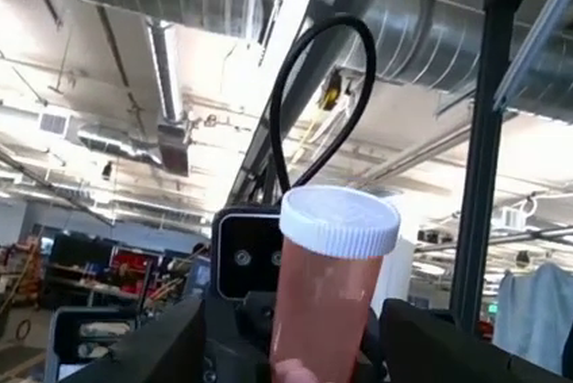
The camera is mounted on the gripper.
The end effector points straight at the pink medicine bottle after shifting 0.7 centimetres to the right and 2.5 centimetres up.
